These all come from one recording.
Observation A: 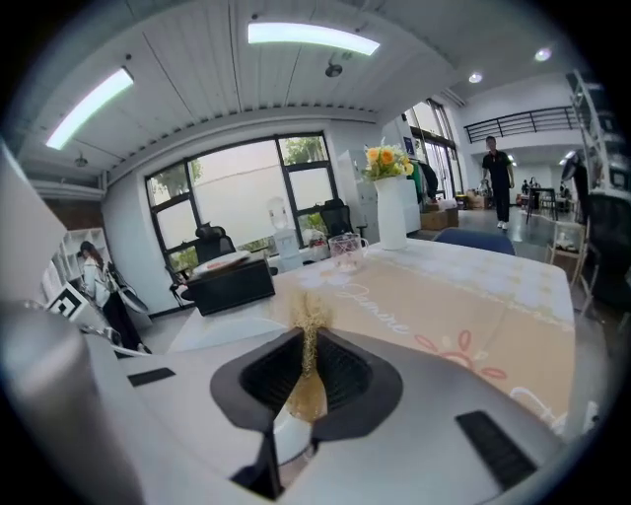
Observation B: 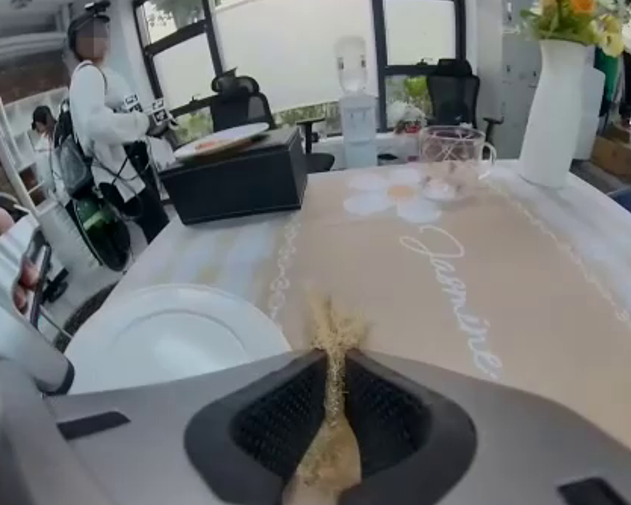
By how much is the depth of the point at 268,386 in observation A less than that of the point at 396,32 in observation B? 62.3 in
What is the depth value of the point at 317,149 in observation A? 102.3 in
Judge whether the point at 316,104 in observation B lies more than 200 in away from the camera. no
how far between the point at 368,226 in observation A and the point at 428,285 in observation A 89.9 in
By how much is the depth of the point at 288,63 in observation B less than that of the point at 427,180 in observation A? 26.6 in
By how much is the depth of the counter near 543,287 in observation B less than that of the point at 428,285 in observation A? 3.5 in
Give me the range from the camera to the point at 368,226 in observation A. 92.0 in
